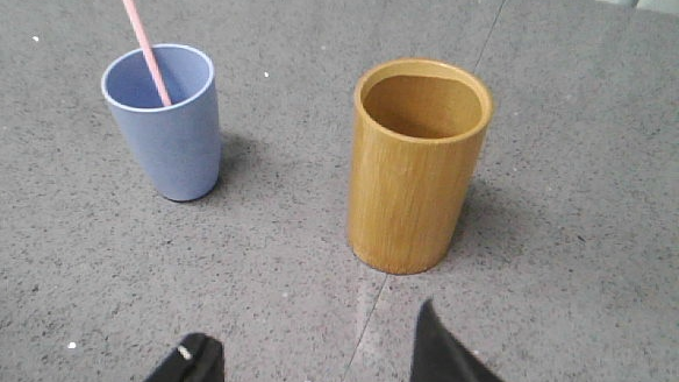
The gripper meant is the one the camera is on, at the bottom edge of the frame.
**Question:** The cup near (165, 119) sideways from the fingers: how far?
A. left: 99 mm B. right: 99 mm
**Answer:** A. left: 99 mm

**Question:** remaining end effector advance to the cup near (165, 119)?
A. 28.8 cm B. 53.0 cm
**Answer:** A. 28.8 cm

